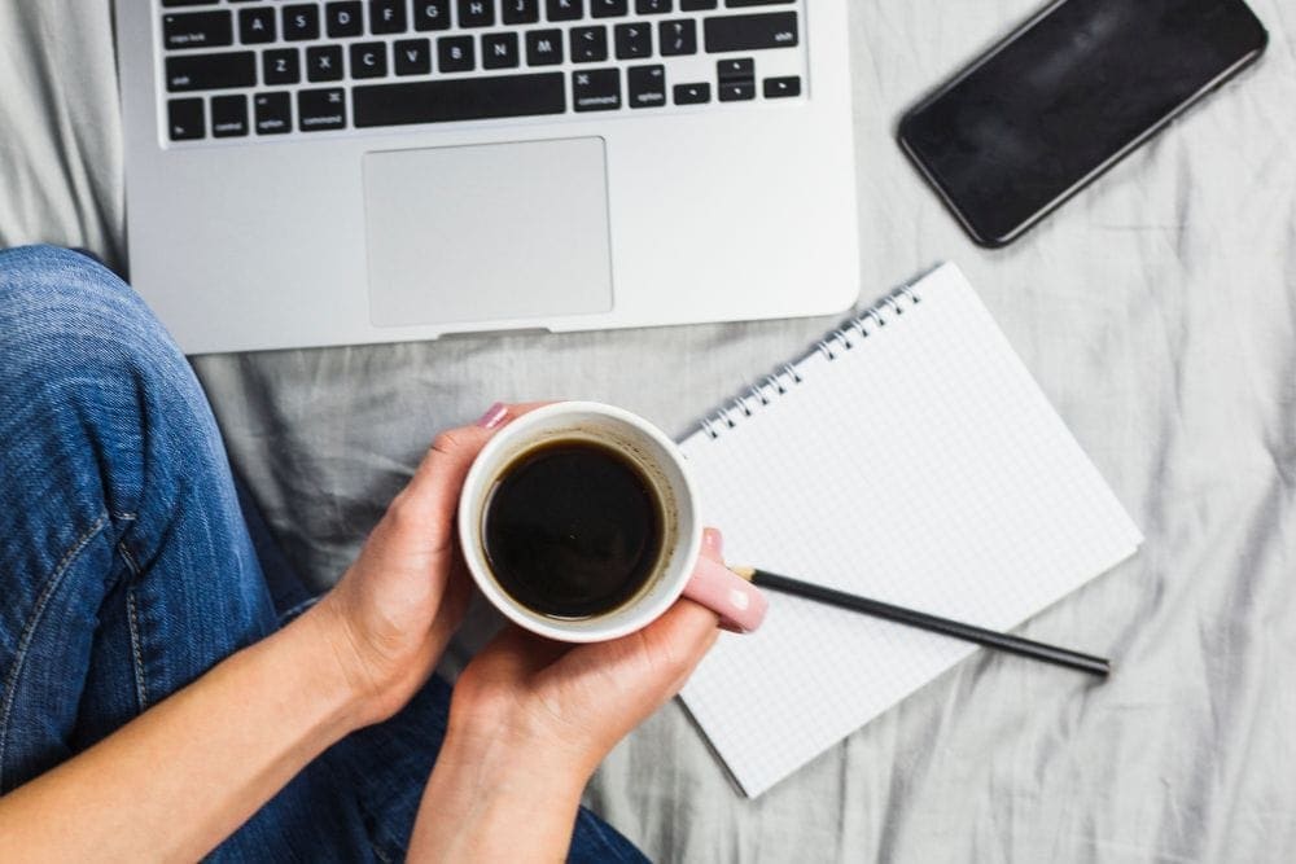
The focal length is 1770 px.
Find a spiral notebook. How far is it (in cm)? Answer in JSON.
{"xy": [888, 517], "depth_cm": 77.2}
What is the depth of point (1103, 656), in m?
0.78
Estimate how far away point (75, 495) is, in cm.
71.1
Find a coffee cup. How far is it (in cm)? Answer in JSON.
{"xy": [590, 526], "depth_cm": 67.6}
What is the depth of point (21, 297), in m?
0.71
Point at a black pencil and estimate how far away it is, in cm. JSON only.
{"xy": [927, 622], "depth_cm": 76.6}
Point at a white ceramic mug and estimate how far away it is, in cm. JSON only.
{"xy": [674, 531], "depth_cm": 65.4}
